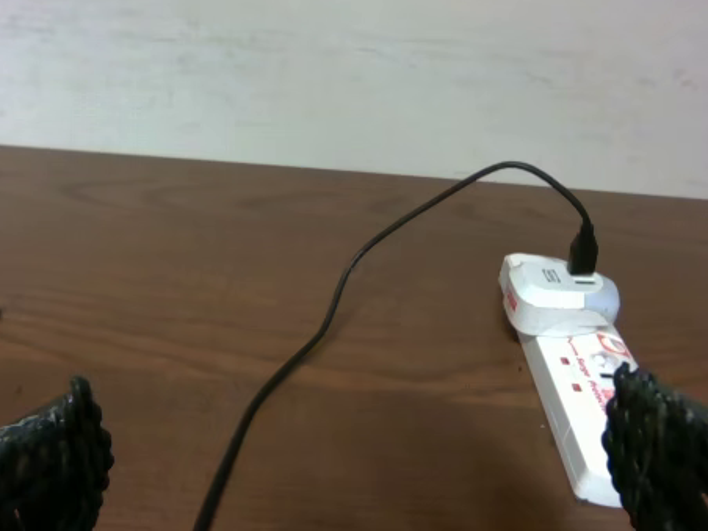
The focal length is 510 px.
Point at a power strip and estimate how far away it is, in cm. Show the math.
Location: (561, 306)
Opposite edges: (537, 391), (630, 356)
Apparent span = sqrt((630 - 537)**2 + (391 - 356)**2) = 99 px
Actual span ~ 6.2 cm
Distance from the camera = focal length * actual span / apparent span = 510 * 6.2 / 99 = 31.9 cm
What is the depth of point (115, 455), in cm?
27.4
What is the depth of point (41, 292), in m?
0.39
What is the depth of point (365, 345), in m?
0.36
